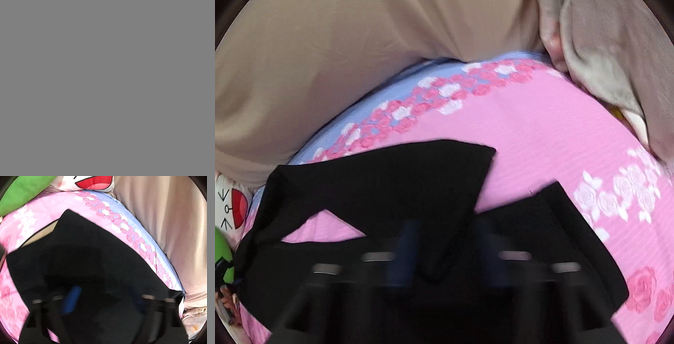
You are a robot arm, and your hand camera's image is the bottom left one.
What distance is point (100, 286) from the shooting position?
0.395 ft

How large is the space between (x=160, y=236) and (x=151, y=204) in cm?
16.6

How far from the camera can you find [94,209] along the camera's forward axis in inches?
9.33

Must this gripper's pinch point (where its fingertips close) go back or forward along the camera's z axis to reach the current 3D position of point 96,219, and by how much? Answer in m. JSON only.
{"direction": "forward", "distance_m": 0.087}

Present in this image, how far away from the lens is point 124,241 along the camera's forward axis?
23.3cm

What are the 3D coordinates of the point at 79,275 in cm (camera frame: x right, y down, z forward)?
(-3.5, 2.3, 11.1)

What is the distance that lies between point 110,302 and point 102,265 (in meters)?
0.07

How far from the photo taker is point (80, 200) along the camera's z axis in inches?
9.02

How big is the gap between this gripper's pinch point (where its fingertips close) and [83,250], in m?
0.06

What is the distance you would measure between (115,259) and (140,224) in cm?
32.9

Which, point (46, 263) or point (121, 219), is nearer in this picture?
point (46, 263)

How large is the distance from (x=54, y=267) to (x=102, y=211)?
0.25m

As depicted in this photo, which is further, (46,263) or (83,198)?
(83,198)

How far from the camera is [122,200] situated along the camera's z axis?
1.090ft

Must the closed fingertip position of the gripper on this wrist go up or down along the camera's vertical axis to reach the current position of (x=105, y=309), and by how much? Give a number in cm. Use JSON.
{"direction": "down", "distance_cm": 4.5}

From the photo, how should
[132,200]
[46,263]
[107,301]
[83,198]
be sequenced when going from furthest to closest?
1. [132,200]
2. [83,198]
3. [107,301]
4. [46,263]

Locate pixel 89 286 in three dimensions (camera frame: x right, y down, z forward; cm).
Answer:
(-2.0, 4.0, 11.3)

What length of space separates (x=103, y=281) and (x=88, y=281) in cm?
2.4

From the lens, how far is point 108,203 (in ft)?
0.99

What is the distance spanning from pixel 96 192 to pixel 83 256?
0.41m

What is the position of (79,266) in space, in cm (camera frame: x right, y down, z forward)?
(-3.6, 1.0, 11.6)

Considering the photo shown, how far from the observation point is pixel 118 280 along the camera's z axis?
0.14 meters

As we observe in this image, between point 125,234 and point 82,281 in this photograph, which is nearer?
point 82,281

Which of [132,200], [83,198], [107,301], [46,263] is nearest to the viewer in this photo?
[46,263]

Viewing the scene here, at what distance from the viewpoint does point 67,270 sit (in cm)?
10.7

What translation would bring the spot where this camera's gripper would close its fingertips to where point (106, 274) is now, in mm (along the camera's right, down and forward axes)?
(6, -11, 2)

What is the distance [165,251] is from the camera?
344 millimetres
